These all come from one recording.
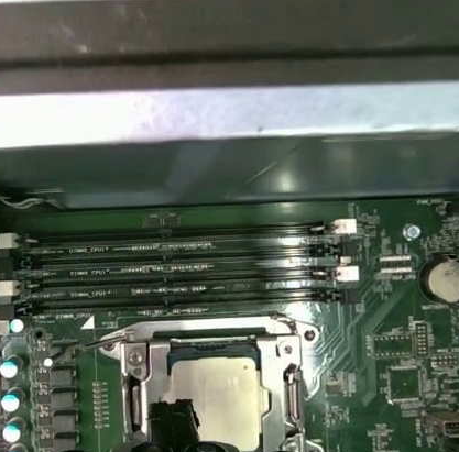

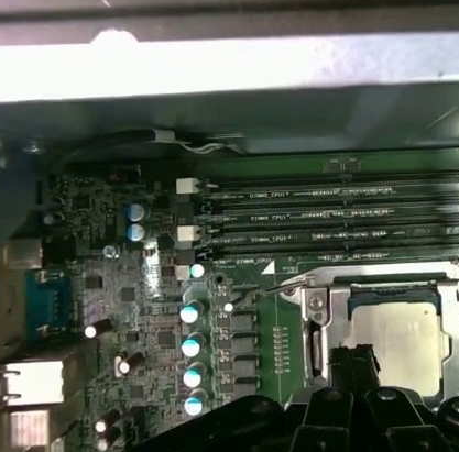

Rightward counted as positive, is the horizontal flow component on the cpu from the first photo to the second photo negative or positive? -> Positive
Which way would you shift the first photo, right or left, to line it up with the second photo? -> Right
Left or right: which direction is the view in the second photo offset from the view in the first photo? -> Left
